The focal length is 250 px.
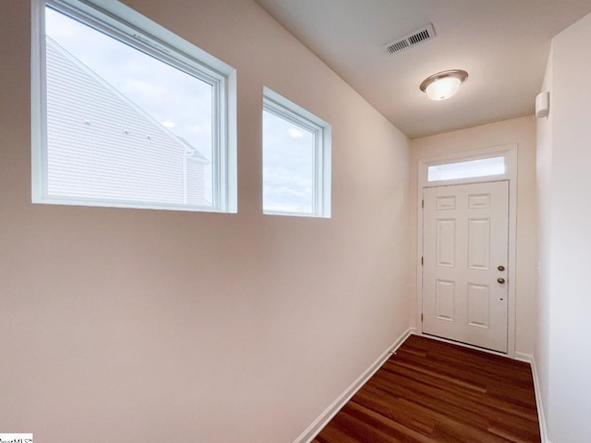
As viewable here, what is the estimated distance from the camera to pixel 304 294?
1725 millimetres

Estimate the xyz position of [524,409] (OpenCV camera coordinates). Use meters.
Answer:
(1.84, 1.52, 2.03)

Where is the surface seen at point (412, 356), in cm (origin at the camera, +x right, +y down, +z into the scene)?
(135, 155, 292)

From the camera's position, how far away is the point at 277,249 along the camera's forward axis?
152 centimetres

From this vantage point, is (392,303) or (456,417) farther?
(392,303)

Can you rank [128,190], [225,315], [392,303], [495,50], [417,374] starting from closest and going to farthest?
[128,190] < [225,315] < [495,50] < [417,374] < [392,303]

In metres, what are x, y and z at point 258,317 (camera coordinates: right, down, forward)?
(-0.21, 0.53, 1.41)

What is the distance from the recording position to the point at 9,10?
0.73 m

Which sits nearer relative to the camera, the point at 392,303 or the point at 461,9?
the point at 461,9

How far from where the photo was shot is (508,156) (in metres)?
2.90

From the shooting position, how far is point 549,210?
5.79 feet

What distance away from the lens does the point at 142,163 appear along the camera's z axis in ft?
3.56

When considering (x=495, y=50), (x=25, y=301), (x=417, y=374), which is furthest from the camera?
(x=417, y=374)

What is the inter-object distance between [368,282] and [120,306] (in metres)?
2.10

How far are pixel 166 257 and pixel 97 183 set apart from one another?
0.37 metres

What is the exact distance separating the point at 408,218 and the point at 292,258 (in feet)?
8.08

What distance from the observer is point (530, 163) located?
2.78m

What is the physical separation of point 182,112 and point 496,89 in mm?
2647

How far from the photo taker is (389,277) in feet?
9.63

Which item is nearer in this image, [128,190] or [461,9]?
[128,190]

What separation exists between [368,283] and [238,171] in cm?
178

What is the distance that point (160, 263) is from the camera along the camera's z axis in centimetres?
103

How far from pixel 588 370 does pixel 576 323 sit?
10.1 inches
